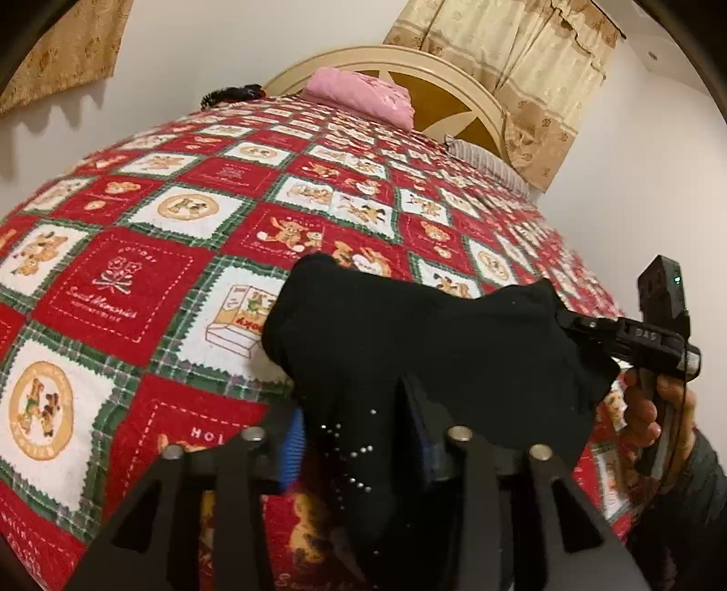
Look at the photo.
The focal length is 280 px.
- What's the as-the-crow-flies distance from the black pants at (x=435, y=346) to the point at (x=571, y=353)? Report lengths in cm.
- 16.4 cm
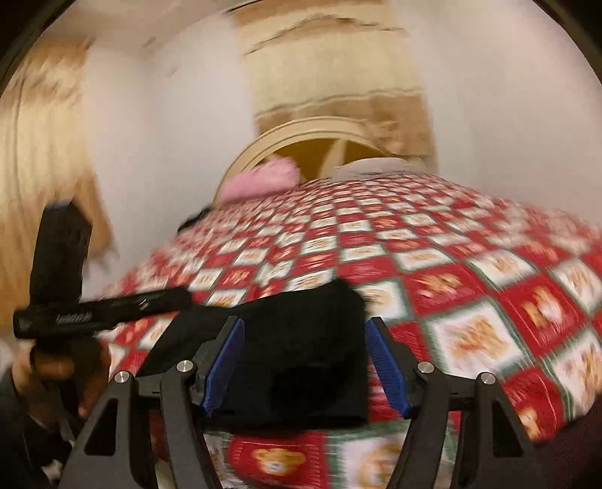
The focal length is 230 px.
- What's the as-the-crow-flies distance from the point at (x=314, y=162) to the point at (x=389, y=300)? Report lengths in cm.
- 174.3 cm
